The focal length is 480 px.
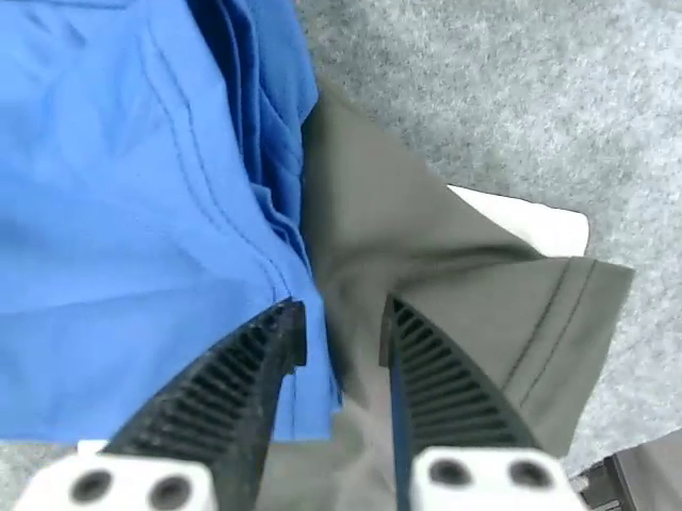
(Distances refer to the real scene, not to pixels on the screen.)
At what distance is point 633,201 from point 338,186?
0.388 ft

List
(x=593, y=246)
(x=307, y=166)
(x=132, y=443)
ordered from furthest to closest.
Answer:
(x=593, y=246) → (x=307, y=166) → (x=132, y=443)

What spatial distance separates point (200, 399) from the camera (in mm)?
92

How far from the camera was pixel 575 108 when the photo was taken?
0.582ft

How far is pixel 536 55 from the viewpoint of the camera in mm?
171

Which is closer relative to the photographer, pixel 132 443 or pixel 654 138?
pixel 132 443

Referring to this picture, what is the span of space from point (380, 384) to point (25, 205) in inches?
5.40

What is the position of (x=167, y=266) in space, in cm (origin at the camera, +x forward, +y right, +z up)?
(16.4, -5.6, -0.6)

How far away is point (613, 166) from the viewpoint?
185 mm

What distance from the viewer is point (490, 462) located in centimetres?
7.5

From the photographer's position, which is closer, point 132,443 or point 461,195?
point 132,443

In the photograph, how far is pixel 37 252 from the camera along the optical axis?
0.536ft

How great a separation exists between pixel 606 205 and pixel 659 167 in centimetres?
2.3

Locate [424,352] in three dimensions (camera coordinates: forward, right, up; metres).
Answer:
(0.106, 0.020, -0.023)

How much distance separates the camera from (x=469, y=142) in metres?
0.181

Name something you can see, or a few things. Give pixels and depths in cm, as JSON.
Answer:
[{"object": "olive-grey cloth shirt", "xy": [448, 277], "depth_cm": 17.2}]

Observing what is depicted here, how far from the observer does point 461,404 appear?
0.296 ft

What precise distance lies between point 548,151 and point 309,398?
12.6cm
